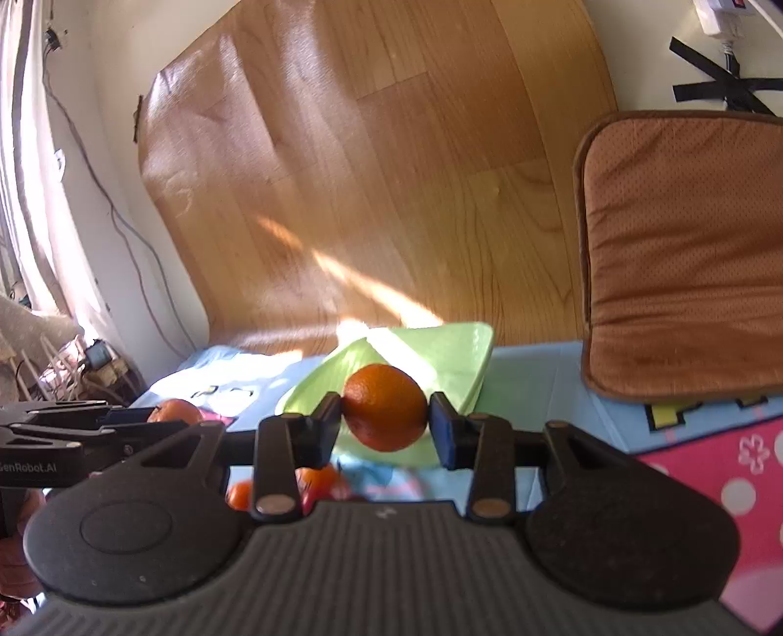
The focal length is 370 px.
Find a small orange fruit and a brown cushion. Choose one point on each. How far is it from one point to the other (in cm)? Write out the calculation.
Small orange fruit: pixel (384, 407), depth: about 12.0 cm
Brown cushion: pixel (680, 195), depth: about 22.5 cm
Gap in the image plane: about 28.9 cm
Depth gap = 22.5 - 12.0 = 10.5 cm
Distance = sqrt(gap in the image plane^2 + depth gap^2) = sqrt(28.9^2 + 10.5^2) = 30.7 cm
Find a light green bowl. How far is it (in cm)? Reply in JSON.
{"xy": [447, 358], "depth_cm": 34.3}
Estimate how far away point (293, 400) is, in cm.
30.1
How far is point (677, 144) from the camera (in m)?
0.21
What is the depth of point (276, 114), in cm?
37.7
